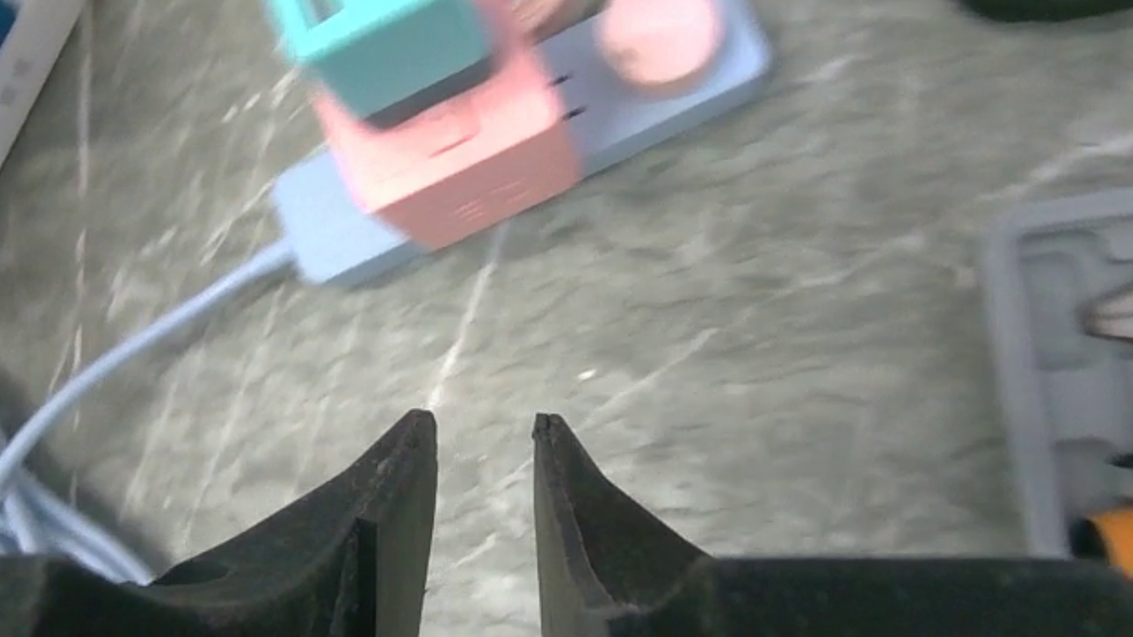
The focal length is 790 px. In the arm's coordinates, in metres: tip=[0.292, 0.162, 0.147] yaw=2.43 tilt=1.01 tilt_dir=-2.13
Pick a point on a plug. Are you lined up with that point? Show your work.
Plug: pixel (376, 20)
Where the gripper would land if lowered straight down: (588, 426)
Gap right in the picture ≈ -0.026 m
Gap up in the picture ≈ 0.086 m
Picture right, in the arm's axes = (cos(yaw), sin(yaw)) = (cos(2.43), sin(2.43)) = (-0.757, 0.653)
Picture up, in the arm's axes = (-sin(yaw), cos(yaw)) = (-0.653, -0.757)
Move = gap right * picture right + gap up * picture up = -0.026 * (-0.757, 0.653) + 0.086 * (-0.653, -0.757) = (-0.036, -0.082) m
Goal = tip + move = (0.292, 0.162) + (-0.036, -0.082) = (0.256, 0.080) m
Distance to move = sqrt((-0.036)^2 + (-0.082)^2) = 0.090 m
Lined up (within 0.02 m)? 0.090 >= 0.02, so no
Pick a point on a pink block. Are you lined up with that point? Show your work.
Pink block: pixel (451, 171)
Where the gripper would land if lowered straight down: (588, 426)
Gap right in the picture ≈ -0.023 m
Gap up in the picture ≈ 0.067 m
Picture right, in the arm's axes = (cos(yaw), sin(yaw)) = (cos(2.43), sin(2.43)) = (-0.757, 0.653)
Picture up, in the arm's axes = (-sin(yaw), cos(yaw)) = (-0.653, -0.757)
Move = gap right * picture right + gap up * picture up = -0.023 * (-0.757, 0.653) + 0.067 * (-0.653, -0.757) = (-0.026, -0.066) m
Goal = tip + move = (0.292, 0.162) + (-0.026, -0.066) = (0.266, 0.096) m
Distance to move = sqrt((-0.026)^2 + (-0.066)^2) = 0.071 m
Lined up (within 0.02 m)? 0.071 >= 0.02, so no
